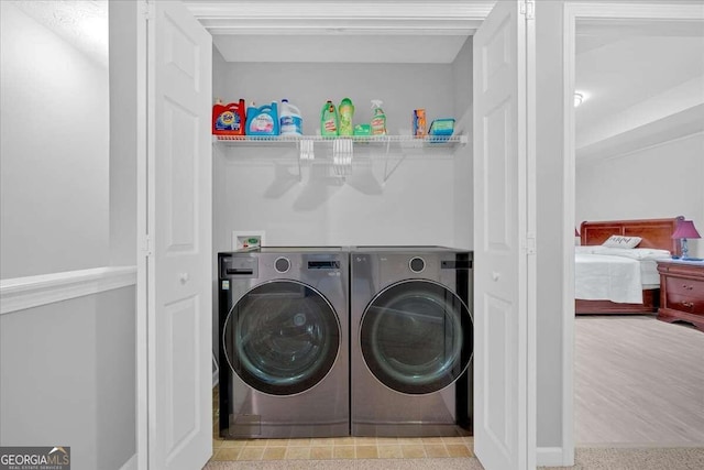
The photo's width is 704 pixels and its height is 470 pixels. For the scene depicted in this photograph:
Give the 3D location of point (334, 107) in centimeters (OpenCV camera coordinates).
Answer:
(-11, -80, 246)

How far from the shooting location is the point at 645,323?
14.9 feet

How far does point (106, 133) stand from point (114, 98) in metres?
0.36

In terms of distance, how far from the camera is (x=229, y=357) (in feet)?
6.40

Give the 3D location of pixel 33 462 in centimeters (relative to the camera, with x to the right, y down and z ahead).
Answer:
(-95, 68, 116)

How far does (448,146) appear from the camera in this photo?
2627 mm

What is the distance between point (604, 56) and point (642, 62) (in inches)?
18.7

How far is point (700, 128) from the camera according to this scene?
4512 mm

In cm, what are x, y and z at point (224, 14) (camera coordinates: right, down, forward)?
(-61, -105, 187)

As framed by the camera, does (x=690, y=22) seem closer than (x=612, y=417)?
Yes

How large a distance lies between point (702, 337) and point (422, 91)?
3.82m

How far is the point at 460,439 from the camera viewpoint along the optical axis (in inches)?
79.0

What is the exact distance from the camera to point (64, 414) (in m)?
1.25

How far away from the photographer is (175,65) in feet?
4.99

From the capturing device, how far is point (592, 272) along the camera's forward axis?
480 centimetres

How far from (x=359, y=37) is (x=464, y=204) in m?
1.16

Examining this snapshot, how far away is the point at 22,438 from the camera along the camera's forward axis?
1.13 metres

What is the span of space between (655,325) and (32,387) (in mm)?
5505

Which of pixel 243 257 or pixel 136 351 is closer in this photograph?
pixel 136 351

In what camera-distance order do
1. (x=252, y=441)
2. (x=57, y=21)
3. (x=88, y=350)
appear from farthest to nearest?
(x=252, y=441) → (x=57, y=21) → (x=88, y=350)

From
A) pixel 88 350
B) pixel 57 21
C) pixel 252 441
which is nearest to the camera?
pixel 88 350

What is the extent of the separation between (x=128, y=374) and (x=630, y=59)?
423 centimetres
